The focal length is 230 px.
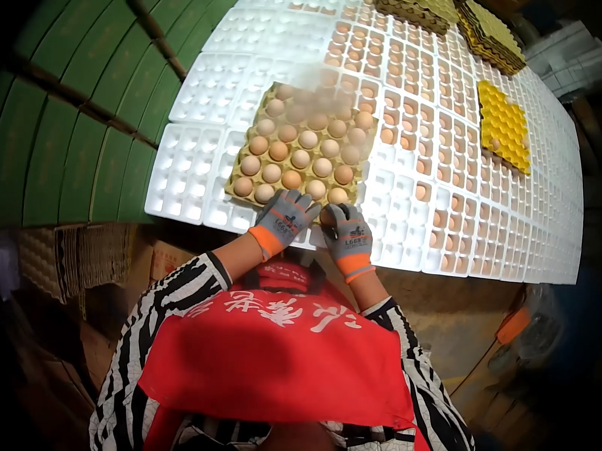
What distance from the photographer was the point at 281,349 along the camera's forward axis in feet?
0.658

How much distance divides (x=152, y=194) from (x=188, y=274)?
1.058 feet

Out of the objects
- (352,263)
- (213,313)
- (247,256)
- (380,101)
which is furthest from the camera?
(380,101)

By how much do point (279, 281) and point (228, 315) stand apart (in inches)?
7.46

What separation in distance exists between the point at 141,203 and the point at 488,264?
1036 millimetres

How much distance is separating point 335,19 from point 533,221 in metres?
1.084

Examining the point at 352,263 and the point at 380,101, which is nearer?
the point at 352,263

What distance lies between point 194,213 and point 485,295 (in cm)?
226.9

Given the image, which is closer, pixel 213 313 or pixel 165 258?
pixel 213 313

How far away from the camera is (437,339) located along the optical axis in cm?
140.6

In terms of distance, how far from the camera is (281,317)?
0.269m

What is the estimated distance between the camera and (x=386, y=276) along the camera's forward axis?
130.4cm

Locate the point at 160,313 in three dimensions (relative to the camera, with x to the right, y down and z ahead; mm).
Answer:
(-196, 121, 260)

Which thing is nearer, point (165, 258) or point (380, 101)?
point (380, 101)

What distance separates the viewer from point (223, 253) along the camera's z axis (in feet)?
1.205

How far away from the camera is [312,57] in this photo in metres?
0.522

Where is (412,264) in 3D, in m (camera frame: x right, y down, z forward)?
(0.281, 0.101, 0.534)

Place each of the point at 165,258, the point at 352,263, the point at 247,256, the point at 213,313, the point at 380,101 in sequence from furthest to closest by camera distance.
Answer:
the point at 165,258
the point at 380,101
the point at 352,263
the point at 247,256
the point at 213,313

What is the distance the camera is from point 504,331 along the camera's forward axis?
150.4 cm

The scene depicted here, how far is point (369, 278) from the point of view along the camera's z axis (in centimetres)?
41.2

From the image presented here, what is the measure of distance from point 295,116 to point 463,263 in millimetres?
622

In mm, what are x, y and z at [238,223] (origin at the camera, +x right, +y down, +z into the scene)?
(-159, -4, 569)

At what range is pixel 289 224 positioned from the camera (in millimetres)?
394
